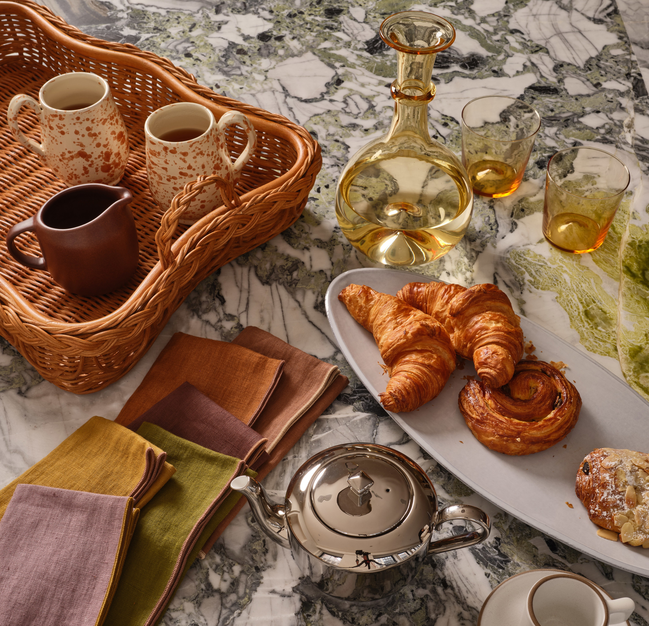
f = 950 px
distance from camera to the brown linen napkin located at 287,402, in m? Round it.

1.01 metres.

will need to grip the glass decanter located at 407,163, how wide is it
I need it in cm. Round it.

13 centimetres.

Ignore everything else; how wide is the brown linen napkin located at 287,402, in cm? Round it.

12 centimetres.

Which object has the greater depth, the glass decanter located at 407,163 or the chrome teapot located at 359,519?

The glass decanter.

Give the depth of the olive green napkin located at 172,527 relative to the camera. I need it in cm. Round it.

90 centimetres.

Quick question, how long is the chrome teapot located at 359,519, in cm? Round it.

22 centimetres.

